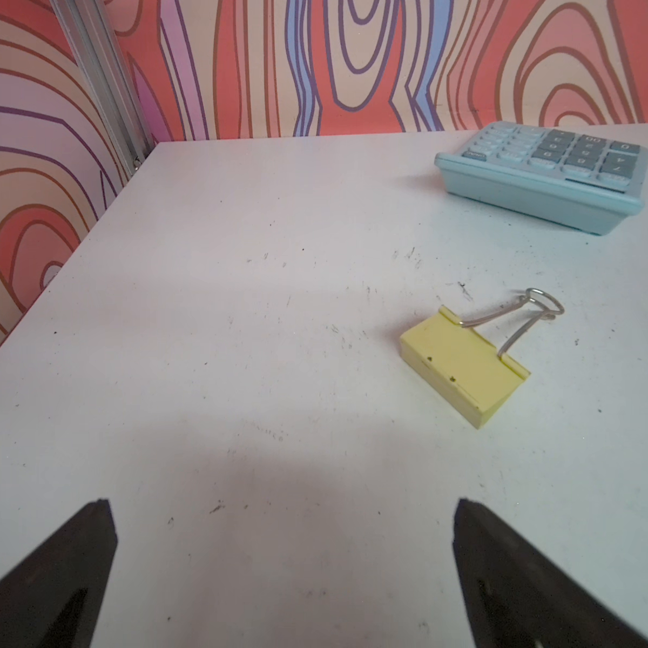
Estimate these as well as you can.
The approach depth from the fingertips to the binder clip is about 7.8 centimetres.
Relative to my fingers, the binder clip is on my right.
